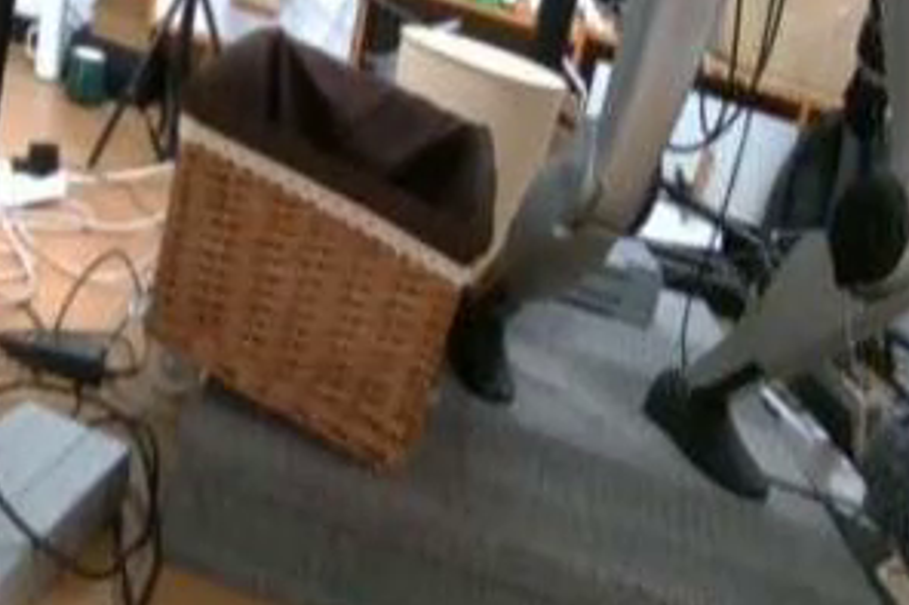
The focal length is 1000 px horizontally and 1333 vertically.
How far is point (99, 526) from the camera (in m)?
1.02
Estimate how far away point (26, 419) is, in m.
1.07
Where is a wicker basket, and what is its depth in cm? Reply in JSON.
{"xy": [311, 305], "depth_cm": 99.5}
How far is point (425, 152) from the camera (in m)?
1.32
